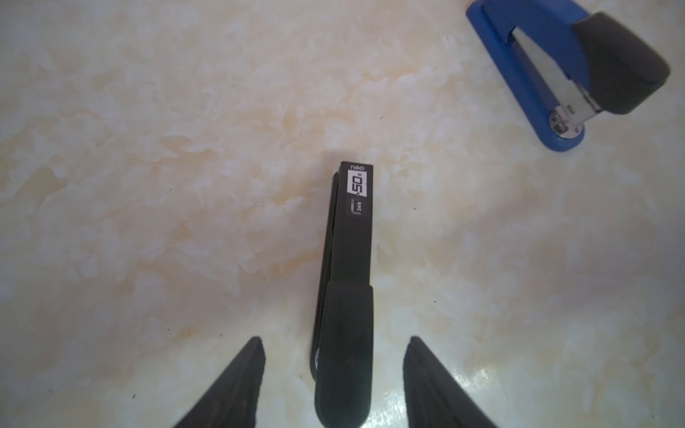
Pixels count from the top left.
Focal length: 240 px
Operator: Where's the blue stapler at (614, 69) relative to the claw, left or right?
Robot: right
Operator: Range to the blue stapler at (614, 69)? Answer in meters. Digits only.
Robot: 0.155
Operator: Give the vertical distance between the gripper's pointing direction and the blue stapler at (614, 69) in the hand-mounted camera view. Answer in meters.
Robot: up by 0.096
